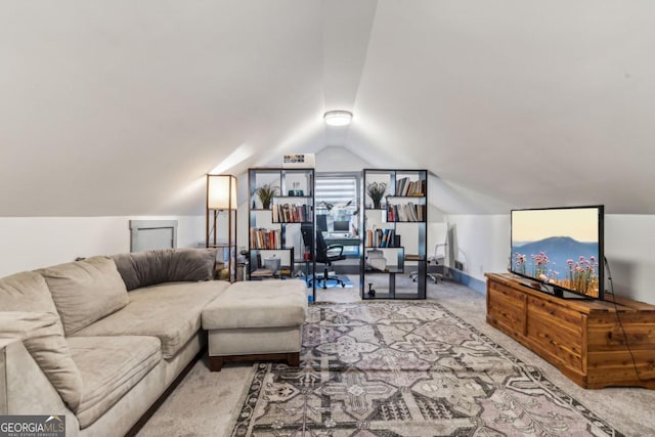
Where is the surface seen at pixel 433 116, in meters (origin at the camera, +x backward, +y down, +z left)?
(-2.86, -0.93, -0.97)

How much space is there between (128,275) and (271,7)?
2526 millimetres

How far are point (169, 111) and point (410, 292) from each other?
4.04 m

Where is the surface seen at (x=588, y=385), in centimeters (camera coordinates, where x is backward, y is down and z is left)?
(-208, 111, -174)

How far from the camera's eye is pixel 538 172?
2.62 meters

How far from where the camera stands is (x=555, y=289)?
8.25 ft

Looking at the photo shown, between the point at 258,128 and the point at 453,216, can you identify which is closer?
the point at 258,128

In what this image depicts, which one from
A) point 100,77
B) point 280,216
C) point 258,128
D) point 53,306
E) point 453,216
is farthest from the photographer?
point 453,216

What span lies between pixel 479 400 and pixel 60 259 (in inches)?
129

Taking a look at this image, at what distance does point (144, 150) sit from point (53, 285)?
1.09 meters

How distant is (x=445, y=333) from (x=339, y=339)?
1.07 metres

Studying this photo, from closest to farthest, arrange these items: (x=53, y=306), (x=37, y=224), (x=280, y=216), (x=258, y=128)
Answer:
(x=53, y=306) < (x=37, y=224) < (x=258, y=128) < (x=280, y=216)

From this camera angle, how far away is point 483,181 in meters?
3.54

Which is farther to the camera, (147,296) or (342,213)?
(342,213)

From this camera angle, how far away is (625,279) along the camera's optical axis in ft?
8.09

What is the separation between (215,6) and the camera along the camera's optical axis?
1573 millimetres

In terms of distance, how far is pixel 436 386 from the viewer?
2.12 meters

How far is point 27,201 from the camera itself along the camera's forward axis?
2084 mm

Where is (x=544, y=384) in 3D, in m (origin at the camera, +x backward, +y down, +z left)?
(-2.15, 1.14, -1.49)

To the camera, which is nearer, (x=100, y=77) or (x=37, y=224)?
(x=100, y=77)

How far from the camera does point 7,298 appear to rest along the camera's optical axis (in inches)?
62.9

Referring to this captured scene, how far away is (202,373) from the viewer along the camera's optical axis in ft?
7.63

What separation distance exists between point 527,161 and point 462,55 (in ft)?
3.78
